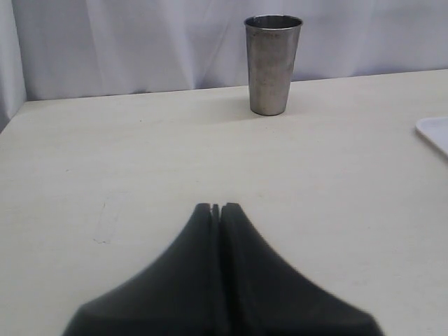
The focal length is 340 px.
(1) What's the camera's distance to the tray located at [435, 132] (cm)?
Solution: Around 51.2 cm
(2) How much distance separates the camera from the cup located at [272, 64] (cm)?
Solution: Around 51.5 cm
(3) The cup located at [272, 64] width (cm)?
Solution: Around 7.2 cm
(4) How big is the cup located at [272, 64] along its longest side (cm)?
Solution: Around 15.9 cm
